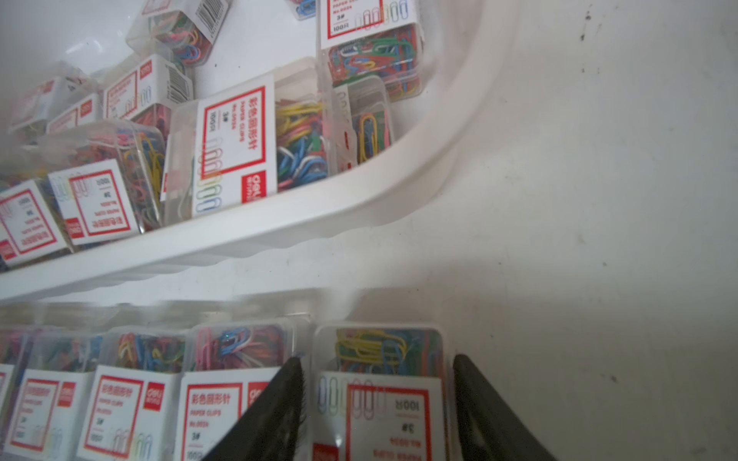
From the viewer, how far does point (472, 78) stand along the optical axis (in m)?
0.058

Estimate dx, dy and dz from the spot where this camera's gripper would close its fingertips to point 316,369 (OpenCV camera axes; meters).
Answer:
(-0.022, -0.001, 0.001)

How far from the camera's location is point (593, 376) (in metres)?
0.092

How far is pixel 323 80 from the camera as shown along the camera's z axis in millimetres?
101

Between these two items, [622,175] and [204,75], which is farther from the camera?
[204,75]

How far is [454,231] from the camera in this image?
11.7cm

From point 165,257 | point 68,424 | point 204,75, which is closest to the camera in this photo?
point 165,257

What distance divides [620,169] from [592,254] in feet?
0.117

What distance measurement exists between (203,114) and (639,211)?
17.8 centimetres

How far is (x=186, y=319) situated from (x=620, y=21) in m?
0.262

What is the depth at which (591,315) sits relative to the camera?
0.096 metres

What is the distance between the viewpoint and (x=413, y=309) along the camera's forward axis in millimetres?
114

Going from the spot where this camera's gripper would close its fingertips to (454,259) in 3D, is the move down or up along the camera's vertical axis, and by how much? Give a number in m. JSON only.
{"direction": "up", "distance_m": 0.037}

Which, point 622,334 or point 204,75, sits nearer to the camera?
point 622,334

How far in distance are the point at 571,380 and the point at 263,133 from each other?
14.1 cm

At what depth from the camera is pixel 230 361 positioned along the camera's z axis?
4.24 inches

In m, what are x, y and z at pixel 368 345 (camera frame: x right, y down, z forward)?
(-0.002, 0.041, 0.094)

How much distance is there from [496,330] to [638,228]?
65 millimetres

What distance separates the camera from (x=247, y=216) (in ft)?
0.212

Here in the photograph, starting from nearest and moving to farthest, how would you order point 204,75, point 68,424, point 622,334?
point 622,334, point 68,424, point 204,75

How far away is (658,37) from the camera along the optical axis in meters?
0.114

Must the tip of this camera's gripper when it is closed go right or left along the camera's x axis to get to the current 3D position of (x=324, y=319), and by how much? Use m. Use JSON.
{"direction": "left", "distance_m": 0.024}

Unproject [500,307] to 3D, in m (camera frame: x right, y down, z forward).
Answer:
(0.051, 0.031, 0.105)

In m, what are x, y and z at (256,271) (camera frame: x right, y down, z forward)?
(-0.064, 0.023, 0.139)

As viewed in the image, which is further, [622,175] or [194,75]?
[194,75]

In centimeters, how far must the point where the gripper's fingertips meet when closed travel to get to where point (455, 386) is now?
2.9

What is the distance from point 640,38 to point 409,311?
0.507 ft
